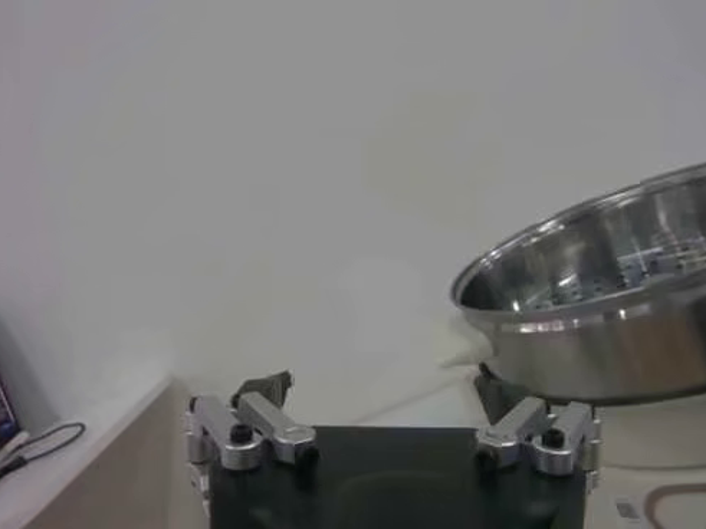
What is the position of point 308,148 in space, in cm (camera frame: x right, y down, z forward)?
(-6.6, -17.1, 70.3)

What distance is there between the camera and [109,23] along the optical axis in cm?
70.3

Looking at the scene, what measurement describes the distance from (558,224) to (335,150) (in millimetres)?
339

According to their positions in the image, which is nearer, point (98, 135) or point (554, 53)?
point (554, 53)

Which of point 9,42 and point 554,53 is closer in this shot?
point 554,53

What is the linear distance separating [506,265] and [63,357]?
28.70 inches

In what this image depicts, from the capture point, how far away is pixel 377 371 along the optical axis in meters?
0.754

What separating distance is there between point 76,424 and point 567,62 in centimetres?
87.1

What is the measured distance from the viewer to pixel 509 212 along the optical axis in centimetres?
68.8

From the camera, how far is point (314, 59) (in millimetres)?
682

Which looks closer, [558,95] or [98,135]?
[558,95]

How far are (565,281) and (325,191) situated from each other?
14.46 inches

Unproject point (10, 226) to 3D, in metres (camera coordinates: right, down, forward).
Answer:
(-0.550, -0.061, 0.769)

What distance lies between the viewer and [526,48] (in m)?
0.646

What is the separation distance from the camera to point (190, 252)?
748mm

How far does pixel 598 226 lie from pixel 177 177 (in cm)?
58.7

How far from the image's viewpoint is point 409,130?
2.239 feet

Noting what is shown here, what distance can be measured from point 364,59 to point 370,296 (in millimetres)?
347

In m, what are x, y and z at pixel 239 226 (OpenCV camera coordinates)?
(-0.174, -0.058, 0.733)

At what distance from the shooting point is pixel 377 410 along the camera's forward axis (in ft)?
2.517

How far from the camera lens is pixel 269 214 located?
0.725m
